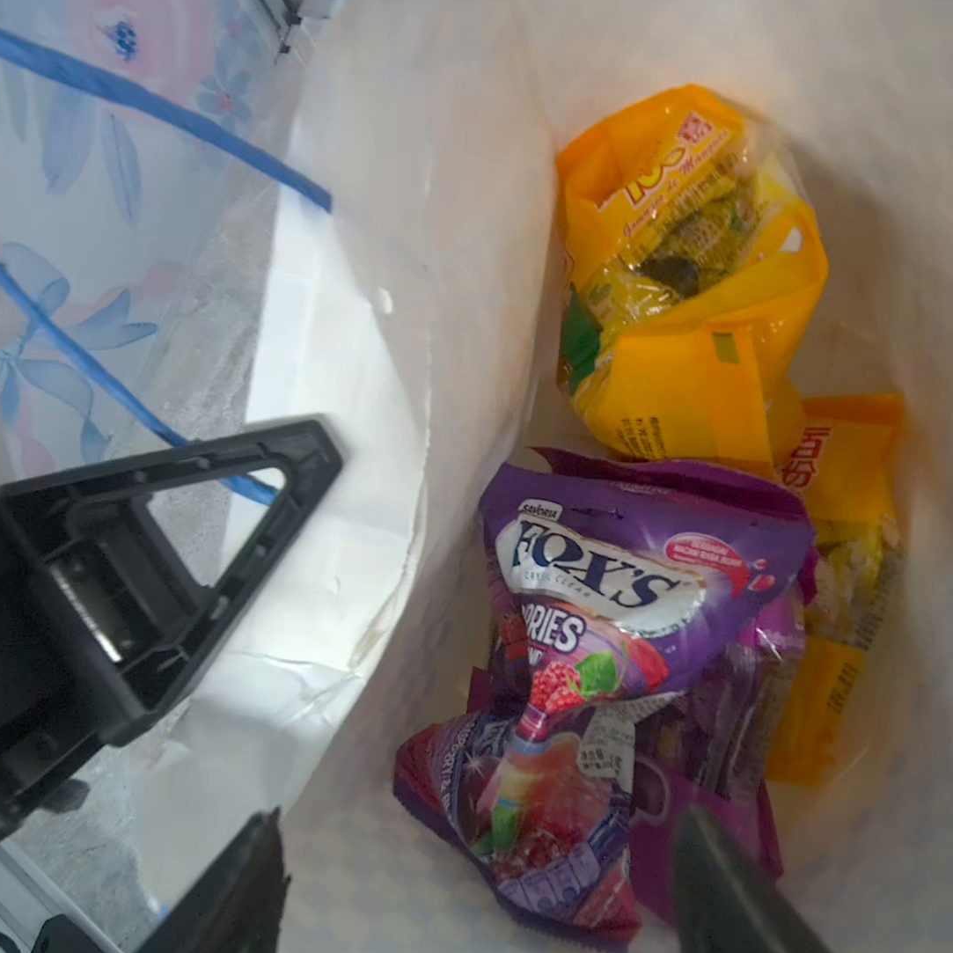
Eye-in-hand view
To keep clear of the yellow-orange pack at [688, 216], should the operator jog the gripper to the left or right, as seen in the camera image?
left

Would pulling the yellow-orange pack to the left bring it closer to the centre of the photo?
yes

